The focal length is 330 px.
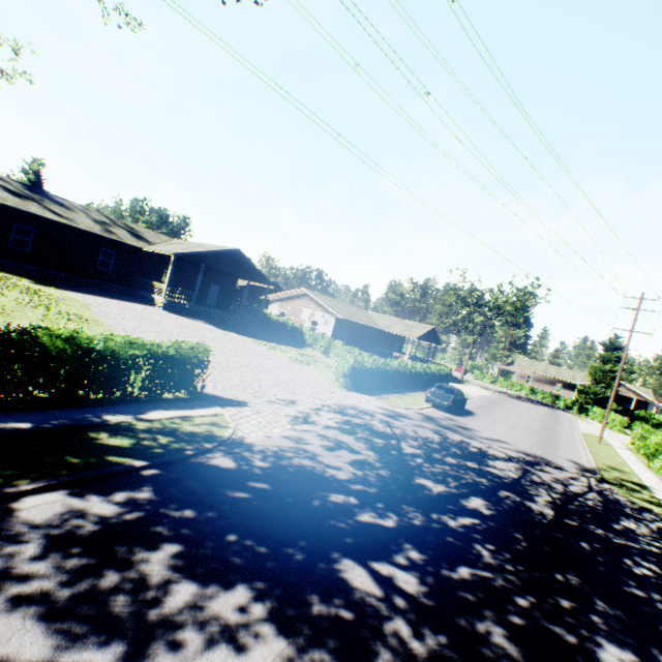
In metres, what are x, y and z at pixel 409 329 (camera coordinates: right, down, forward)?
(10.18, -0.20, 43.16)

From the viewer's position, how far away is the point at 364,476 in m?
9.07

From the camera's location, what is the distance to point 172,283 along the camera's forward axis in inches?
1200

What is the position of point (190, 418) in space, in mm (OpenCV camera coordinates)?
(-4082, 2546, 9641)

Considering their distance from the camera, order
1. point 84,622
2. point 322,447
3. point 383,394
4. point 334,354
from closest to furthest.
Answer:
1. point 84,622
2. point 322,447
3. point 383,394
4. point 334,354

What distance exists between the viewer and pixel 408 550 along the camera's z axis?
250 inches

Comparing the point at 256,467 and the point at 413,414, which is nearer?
the point at 256,467

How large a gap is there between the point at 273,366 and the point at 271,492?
13068 mm

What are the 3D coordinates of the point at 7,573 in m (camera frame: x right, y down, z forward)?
(-3.86, 2.90, 3.95)

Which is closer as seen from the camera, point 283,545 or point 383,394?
point 283,545

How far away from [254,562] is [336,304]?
117 ft

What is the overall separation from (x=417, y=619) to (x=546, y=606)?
2789 millimetres

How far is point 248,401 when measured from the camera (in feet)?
42.3

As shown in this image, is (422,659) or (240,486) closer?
(422,659)

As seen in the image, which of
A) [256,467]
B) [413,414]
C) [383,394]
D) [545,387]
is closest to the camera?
[256,467]

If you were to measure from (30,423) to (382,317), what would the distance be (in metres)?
43.4

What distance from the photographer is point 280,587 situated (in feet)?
15.7

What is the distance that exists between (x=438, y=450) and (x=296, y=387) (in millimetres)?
7542

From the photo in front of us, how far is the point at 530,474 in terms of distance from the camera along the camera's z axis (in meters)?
13.2

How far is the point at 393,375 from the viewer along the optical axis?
81.3ft

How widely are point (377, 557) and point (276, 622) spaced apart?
2.32 meters

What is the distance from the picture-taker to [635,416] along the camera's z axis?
46750 millimetres

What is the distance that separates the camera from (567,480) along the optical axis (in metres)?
13.8
